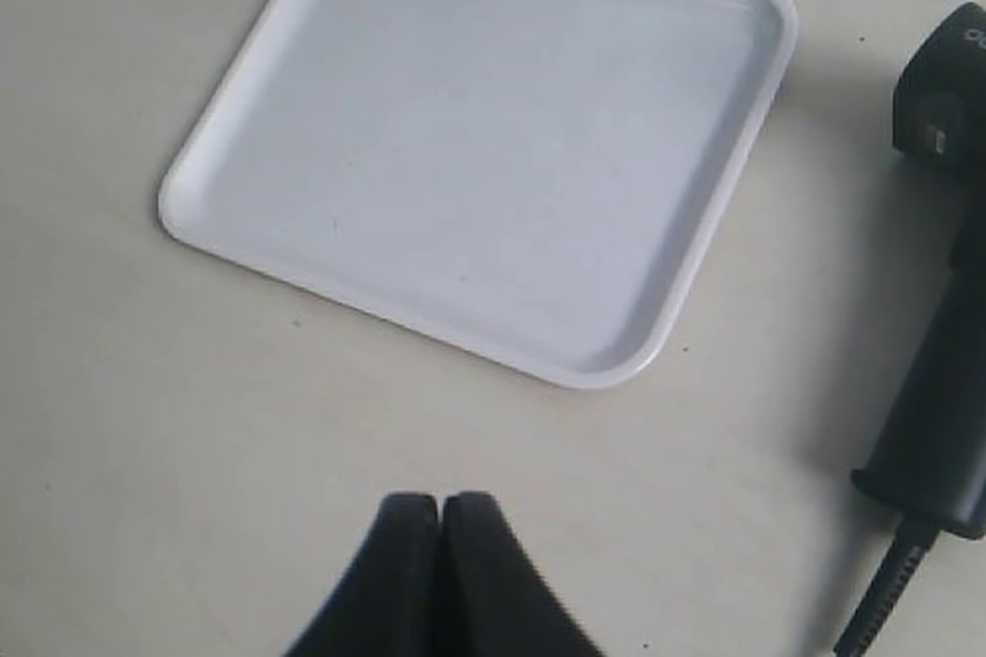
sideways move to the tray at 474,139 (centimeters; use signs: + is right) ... 2
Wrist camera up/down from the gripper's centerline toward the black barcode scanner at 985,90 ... up
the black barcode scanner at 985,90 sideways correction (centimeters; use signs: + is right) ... 17
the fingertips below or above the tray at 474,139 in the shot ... below
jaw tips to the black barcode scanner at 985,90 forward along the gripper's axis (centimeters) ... 20
